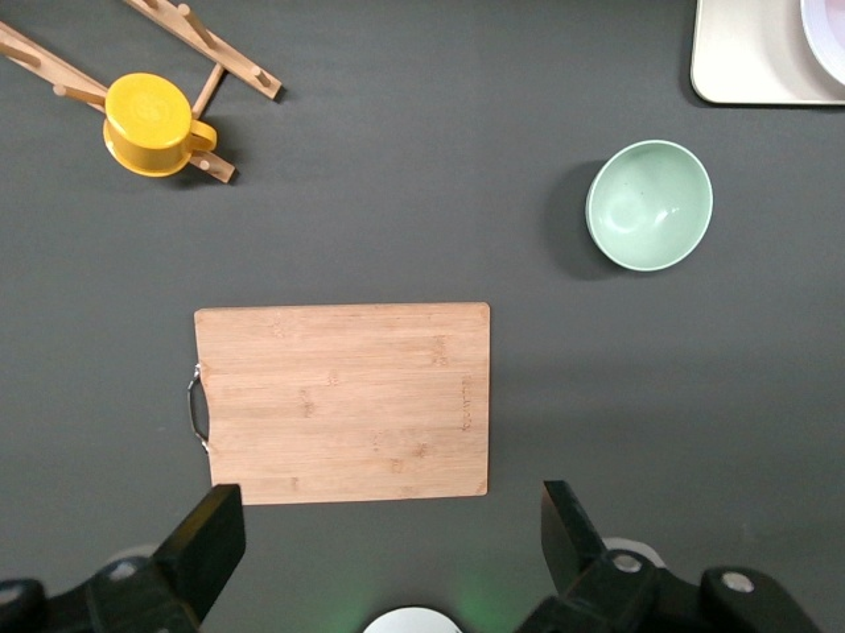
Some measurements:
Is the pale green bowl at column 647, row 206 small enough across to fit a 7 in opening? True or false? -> true
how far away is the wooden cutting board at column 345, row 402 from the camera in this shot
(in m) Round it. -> ~0.60 m
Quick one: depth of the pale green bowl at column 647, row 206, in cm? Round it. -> ~57 cm
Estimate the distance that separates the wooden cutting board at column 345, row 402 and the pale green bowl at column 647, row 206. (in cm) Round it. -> ~41 cm
